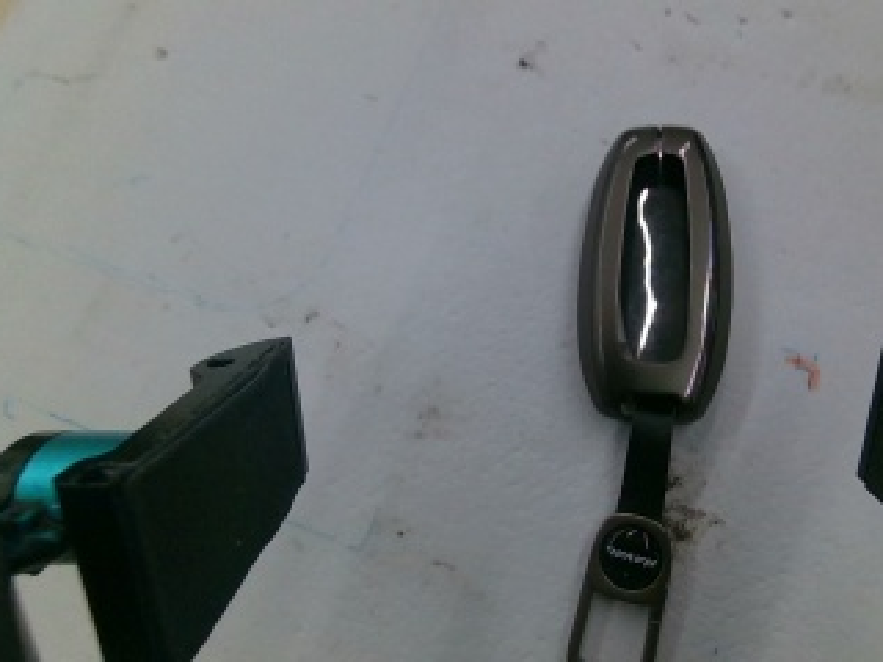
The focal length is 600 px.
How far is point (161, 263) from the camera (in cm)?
21.5
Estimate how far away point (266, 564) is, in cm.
17.6
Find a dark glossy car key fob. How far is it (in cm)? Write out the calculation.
Pixel: (658, 246)
Opposite edges: (592, 393), (711, 396)
Span in pixels = sqrt((711 - 592)^2 + (396 - 393)^2) = 119 px
Actual span ≈ 3.0 cm
Depth = focal length * actual span / span in pixels = 600 * 3.0 / 119 = 15.1 cm
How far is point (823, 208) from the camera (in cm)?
17.6
